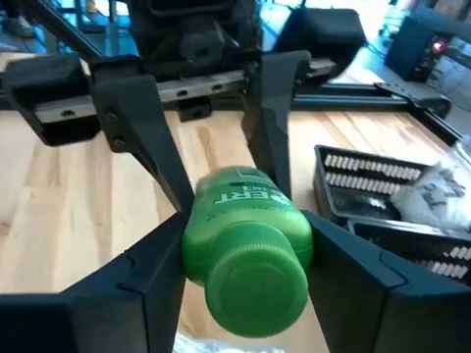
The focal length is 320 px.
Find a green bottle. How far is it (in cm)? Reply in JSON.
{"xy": [246, 236], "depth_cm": 7.4}
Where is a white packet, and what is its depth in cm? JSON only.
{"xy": [447, 199], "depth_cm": 31.8}
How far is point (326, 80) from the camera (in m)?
0.203
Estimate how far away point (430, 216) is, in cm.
32.8
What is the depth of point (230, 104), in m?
0.510
